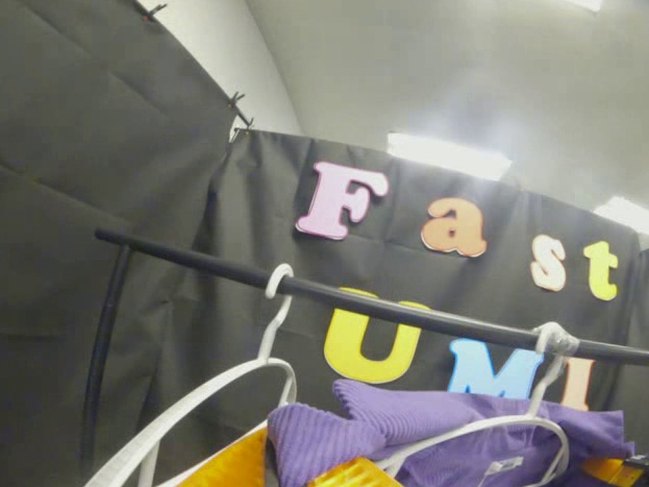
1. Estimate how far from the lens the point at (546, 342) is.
Approx. 9.2 inches
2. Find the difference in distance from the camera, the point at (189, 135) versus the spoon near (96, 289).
No spoon visible
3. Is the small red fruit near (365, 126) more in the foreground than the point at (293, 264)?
Not in view
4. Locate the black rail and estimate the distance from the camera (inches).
(399, 309), 11.4 inches
